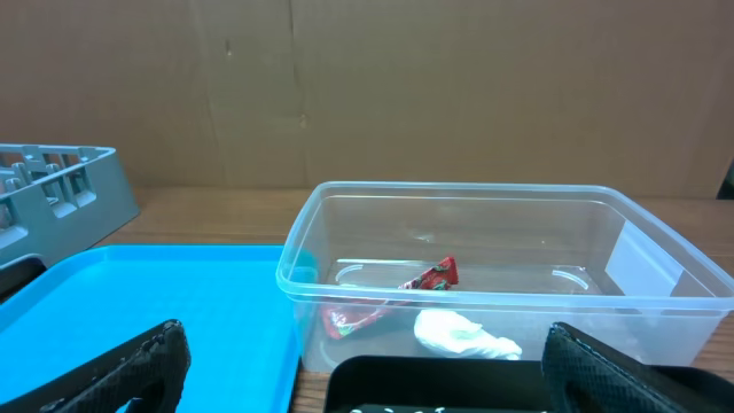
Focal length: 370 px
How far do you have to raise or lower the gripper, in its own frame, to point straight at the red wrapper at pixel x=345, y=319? 114mm down
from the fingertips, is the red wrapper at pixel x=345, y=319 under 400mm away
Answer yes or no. yes
